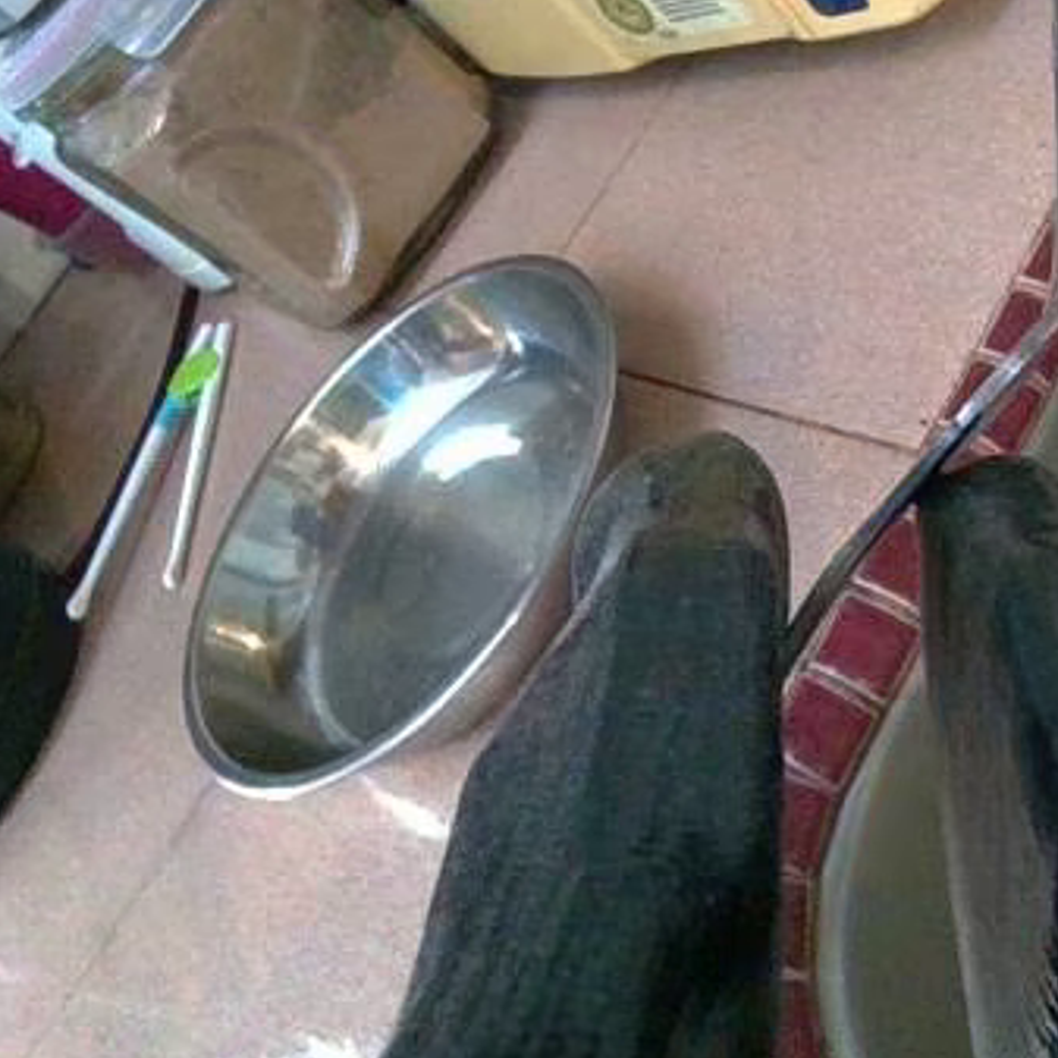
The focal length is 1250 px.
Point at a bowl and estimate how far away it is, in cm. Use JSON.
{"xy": [381, 598], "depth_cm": 37.6}
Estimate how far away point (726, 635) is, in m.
0.071
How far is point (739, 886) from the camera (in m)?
0.061
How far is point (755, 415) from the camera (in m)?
0.315
